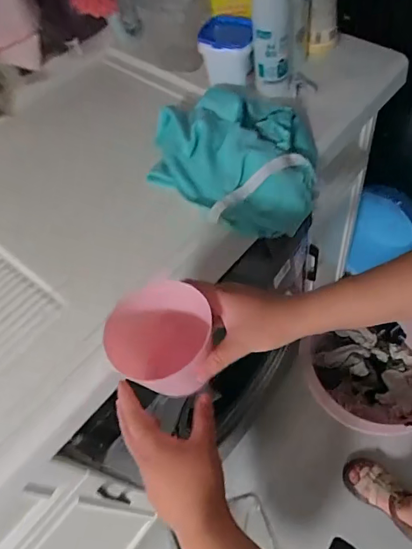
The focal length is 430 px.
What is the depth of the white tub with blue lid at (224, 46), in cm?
75.4
